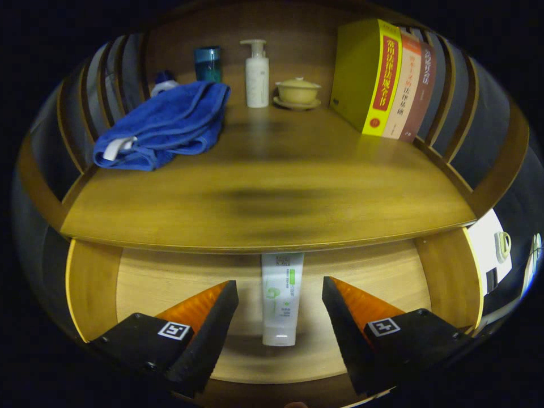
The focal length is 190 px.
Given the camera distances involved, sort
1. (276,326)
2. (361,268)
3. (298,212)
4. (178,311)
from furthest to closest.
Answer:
(361,268)
(276,326)
(298,212)
(178,311)

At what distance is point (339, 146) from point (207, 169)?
158 millimetres

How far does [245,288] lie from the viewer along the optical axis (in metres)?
0.21

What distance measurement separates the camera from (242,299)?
0.650ft

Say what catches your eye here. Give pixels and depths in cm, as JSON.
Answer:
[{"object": "white tube", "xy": [281, 297], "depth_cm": 18.4}, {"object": "open drawer", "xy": [167, 283], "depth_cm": 20.5}, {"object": "table", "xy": [275, 192], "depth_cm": 15.3}]

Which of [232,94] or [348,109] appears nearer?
[348,109]

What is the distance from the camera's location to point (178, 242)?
11.9 centimetres

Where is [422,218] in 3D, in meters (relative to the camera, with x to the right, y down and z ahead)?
(0.142, 0.014, 0.132)

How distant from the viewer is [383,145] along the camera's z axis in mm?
226

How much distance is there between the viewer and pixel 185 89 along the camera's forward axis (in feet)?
0.61

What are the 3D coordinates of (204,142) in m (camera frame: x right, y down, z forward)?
(-0.075, -0.078, 0.186)

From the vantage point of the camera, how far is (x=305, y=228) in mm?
128

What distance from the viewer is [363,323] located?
0.216 ft

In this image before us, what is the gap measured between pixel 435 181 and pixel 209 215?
10.69 inches

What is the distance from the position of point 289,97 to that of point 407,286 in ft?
1.32

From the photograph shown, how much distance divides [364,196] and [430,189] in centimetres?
10.9

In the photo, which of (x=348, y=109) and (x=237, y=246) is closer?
(x=237, y=246)

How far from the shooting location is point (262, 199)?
0.15 meters
